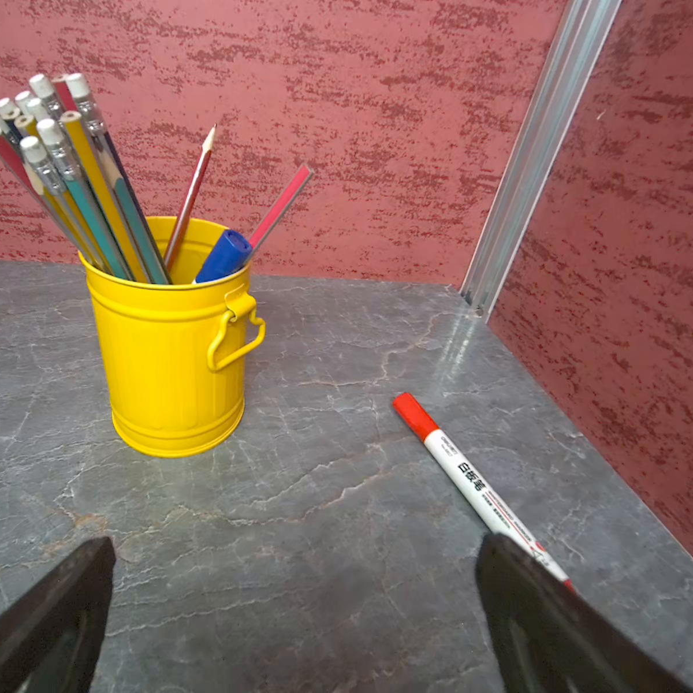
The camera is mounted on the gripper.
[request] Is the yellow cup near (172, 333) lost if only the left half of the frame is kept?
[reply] no
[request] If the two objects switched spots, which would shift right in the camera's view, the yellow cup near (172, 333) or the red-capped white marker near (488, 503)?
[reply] the yellow cup
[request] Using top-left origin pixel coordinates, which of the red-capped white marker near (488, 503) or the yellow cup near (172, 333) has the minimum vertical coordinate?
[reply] the yellow cup
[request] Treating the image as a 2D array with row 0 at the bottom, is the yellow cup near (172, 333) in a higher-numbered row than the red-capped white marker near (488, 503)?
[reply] yes
